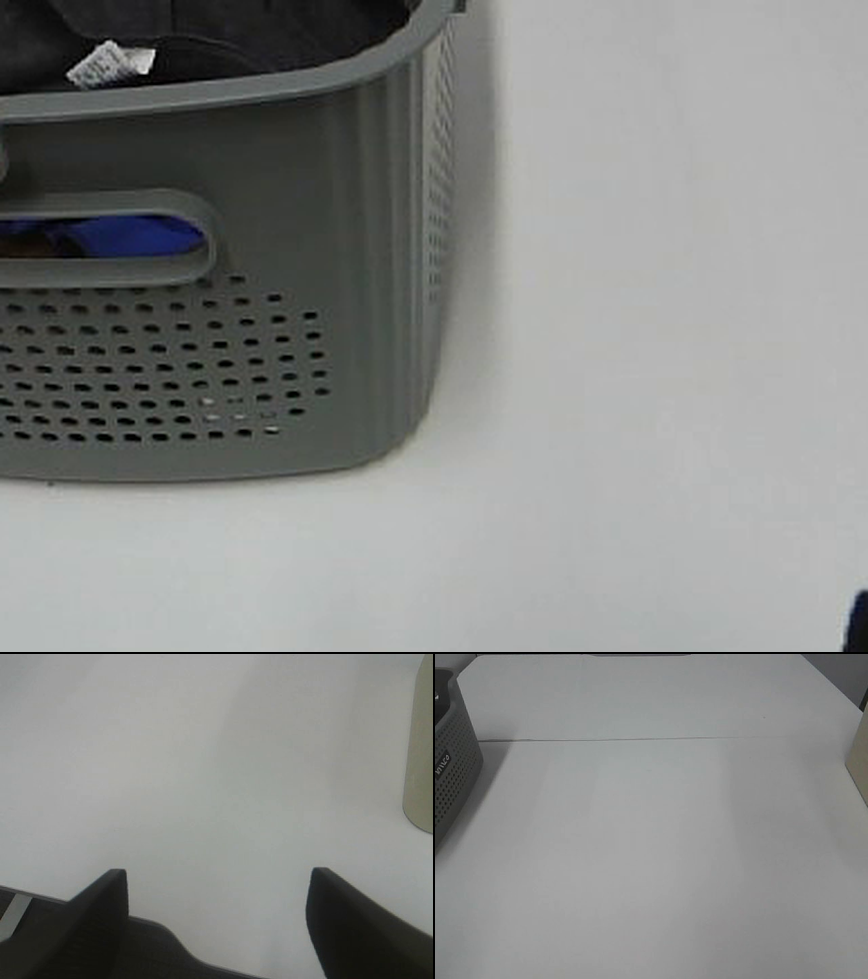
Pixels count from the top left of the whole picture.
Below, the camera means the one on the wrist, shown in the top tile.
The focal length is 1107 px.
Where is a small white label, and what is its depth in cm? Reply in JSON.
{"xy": [106, 63], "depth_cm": 46.6}
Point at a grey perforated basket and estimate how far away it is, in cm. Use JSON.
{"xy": [135, 342], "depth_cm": 36.4}
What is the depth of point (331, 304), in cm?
35.7
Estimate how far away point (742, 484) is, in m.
0.42
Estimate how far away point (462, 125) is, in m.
0.58
